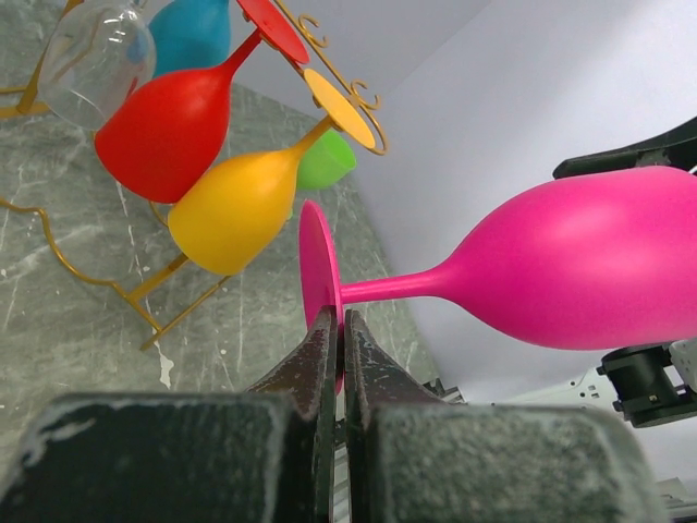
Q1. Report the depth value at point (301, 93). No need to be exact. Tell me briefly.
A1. It's roughly 99 cm from the lens.

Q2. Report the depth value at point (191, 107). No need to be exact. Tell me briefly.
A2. It's roughly 31 cm from the lens.

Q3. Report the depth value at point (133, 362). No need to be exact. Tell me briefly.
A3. It's roughly 46 cm from the lens.

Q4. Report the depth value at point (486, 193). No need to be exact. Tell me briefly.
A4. It's roughly 91 cm from the lens.

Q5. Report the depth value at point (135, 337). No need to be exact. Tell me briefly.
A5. It's roughly 47 cm from the lens.

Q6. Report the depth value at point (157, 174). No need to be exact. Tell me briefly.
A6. It's roughly 33 cm from the lens.

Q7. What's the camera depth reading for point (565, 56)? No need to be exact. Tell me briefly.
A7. That's 82 cm.

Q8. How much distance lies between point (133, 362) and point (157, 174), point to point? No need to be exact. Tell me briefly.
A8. Looks like 23 cm.

